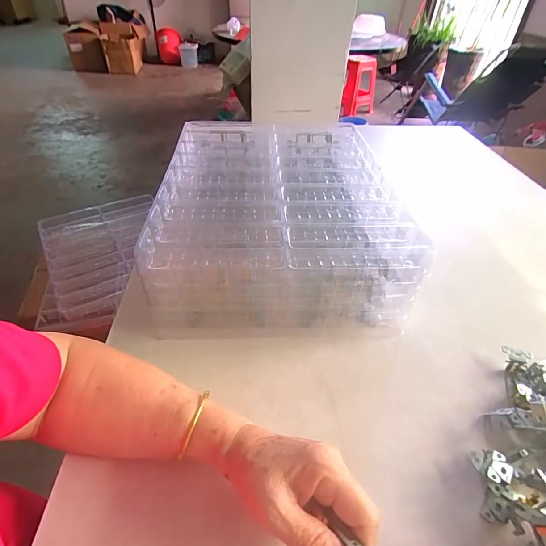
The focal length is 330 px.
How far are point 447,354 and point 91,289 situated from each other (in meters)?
0.783

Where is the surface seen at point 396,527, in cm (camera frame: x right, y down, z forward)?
(11.0, 22.6, 29.7)

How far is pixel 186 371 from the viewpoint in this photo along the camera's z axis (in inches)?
16.40

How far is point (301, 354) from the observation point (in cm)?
43.7

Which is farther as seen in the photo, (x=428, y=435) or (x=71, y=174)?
(x=71, y=174)

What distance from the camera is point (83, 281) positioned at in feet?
2.776

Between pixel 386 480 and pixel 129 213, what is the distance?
39.80 inches

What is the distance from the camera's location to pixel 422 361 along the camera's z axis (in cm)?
43.9

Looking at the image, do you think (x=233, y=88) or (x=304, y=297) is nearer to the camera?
(x=304, y=297)

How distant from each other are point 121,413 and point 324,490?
193mm

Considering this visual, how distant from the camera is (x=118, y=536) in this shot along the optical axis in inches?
11.35

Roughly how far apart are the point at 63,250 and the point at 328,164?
2.481ft

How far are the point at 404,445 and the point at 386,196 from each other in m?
0.346

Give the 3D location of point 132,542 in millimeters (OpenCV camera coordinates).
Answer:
(-120, 230, 286)

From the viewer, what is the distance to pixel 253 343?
44.8 centimetres

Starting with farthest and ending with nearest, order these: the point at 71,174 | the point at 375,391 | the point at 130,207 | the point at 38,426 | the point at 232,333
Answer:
the point at 71,174 → the point at 130,207 → the point at 232,333 → the point at 375,391 → the point at 38,426

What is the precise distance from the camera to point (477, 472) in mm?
336

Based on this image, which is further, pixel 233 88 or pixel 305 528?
pixel 233 88

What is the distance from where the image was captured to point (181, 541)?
0.288 m

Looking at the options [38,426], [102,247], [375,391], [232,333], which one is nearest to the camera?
[38,426]

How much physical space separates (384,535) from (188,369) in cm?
26.3

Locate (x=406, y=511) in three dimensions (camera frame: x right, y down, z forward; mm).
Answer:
(123, 220, 308)

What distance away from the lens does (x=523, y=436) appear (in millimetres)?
363
